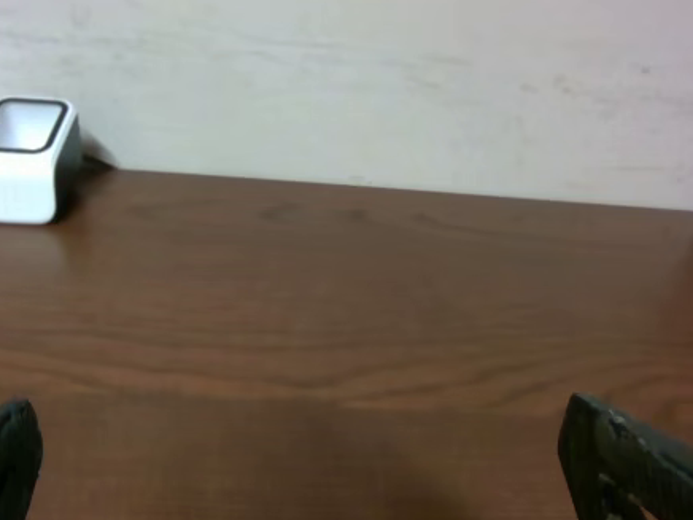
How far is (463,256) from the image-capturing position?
515 mm

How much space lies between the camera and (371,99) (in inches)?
22.87

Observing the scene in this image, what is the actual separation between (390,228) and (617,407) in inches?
10.31

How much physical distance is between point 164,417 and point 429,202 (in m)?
0.411

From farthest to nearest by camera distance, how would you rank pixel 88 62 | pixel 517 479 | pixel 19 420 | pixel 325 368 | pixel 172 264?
pixel 88 62, pixel 172 264, pixel 325 368, pixel 517 479, pixel 19 420

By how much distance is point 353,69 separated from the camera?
561 millimetres

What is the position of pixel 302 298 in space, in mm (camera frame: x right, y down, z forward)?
(-36, 31, 417)

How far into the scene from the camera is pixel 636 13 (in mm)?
567

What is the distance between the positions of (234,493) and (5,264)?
285 millimetres

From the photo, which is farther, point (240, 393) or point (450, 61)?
point (450, 61)

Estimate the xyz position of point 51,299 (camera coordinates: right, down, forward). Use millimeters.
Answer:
(-223, 30, 368)

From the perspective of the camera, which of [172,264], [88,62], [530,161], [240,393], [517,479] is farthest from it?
[530,161]

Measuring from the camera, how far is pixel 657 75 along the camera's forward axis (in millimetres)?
603

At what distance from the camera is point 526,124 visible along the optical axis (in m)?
0.616

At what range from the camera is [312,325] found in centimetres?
39.0

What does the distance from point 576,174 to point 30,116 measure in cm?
61.4

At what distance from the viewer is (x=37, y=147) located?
450mm

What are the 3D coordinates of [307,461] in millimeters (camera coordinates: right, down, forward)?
(-22, 112, 286)

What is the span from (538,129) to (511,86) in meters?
0.064

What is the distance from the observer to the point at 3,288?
0.370 metres

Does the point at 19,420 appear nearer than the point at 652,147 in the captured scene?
Yes

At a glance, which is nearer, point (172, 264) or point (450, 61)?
point (172, 264)

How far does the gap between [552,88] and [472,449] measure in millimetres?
442
